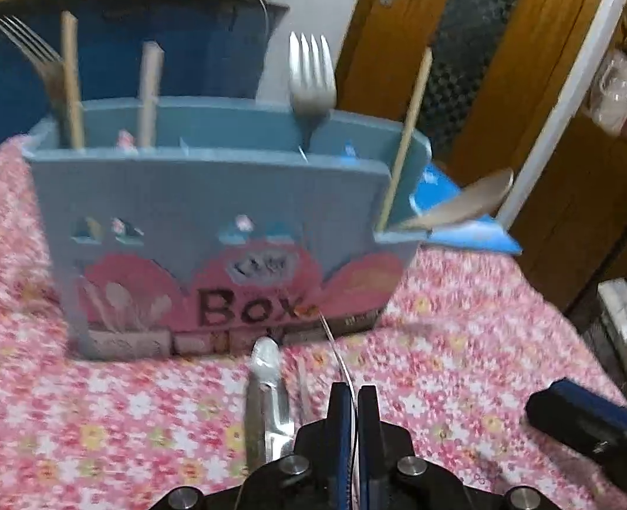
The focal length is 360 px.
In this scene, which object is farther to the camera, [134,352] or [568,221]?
[568,221]

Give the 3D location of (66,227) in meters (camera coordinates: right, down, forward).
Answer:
(-0.096, -0.014, 0.116)

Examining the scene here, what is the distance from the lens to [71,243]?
4.76 inches

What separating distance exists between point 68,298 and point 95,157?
7.4cm

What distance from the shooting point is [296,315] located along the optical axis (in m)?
0.181

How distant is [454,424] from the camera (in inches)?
6.60

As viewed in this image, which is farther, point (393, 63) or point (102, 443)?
point (393, 63)

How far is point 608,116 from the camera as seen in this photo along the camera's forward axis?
0.855 metres

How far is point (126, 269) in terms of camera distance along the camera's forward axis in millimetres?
134

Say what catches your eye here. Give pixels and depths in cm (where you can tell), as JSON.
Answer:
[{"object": "metal fork", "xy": [338, 357], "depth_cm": 19.2}, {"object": "floral tablecloth", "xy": [9, 440]}, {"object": "knife", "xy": [263, 399], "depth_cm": 15.8}]

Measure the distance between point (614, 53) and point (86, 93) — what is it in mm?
1559

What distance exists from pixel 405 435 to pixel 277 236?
8.9 cm

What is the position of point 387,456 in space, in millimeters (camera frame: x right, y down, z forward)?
(17, 50, 78)

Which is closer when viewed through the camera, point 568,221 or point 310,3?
point 568,221

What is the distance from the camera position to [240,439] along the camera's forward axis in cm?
14.4

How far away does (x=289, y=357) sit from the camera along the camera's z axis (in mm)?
187

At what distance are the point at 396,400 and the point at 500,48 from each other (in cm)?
142.5

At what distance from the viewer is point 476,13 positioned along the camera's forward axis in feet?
3.373
